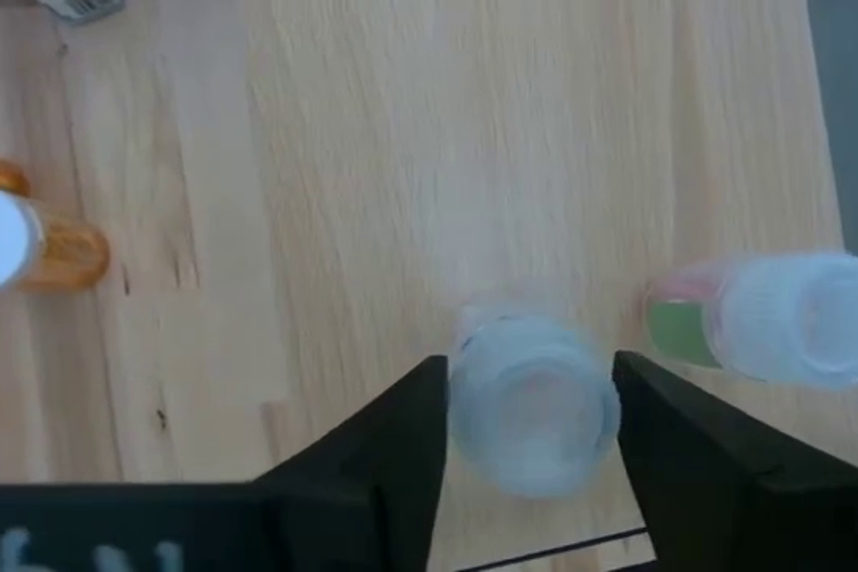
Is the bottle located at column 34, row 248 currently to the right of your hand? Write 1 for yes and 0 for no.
0
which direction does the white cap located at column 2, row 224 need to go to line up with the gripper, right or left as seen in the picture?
Right.
